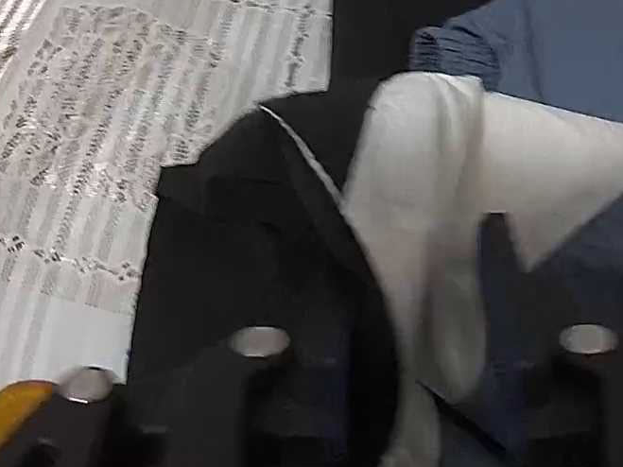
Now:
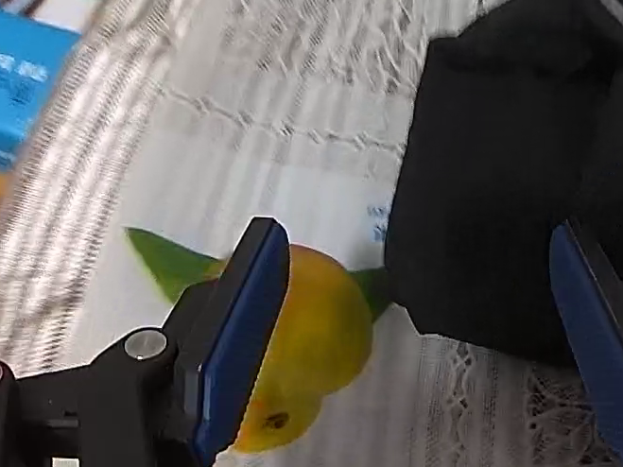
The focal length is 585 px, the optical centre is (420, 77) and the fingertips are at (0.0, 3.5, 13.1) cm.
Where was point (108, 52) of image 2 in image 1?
out of view
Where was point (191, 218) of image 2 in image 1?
out of view
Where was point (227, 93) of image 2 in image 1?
[2, 216]
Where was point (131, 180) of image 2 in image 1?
out of view
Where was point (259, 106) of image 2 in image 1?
[32, 230]
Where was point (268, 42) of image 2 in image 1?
[45, 154]
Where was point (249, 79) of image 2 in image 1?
[23, 200]
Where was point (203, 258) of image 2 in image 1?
out of view
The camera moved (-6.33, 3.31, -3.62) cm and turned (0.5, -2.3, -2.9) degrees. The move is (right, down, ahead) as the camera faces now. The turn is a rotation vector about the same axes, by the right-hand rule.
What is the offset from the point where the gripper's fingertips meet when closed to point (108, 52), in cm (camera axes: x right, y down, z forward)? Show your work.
In image 1: out of view, so can't triangulate
Depth ≈ 18.5 cm
Right of the camera ≈ -11.0 cm
Down from the camera ≈ -0.9 cm
Offset = (right, down, depth) − fingertips = (-11.0, -0.9, 18.5) − (0.0, 3.5, 13.1) = (-11.0, -4.4, 5.4) cm
Would the fingertips close on that exact spot? no
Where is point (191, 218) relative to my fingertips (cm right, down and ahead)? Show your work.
In image 1: out of view, so can't triangulate
Depth ≈ 15.6 cm
Right of the camera ≈ -6.6 cm
Down from the camera ≈ 4.1 cm
Offset = (right, down, depth) − fingertips = (-6.6, 4.1, 15.6) − (0.0, 3.5, 13.1) = (-6.6, 0.6, 2.5) cm
Would the fingertips close on that exact spot? no
